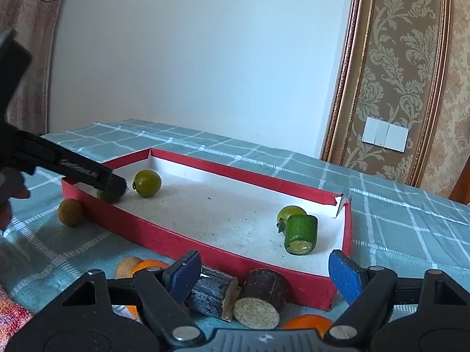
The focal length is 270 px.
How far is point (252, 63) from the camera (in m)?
0.856
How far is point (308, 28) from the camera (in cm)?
80.2
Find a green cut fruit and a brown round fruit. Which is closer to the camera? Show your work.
Green cut fruit: at (300, 239), depth ≈ 24.8 cm
Brown round fruit: at (70, 211), depth ≈ 21.7 cm
Depths: 21.7 < 24.8
Closer to the camera: brown round fruit
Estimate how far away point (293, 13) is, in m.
0.783
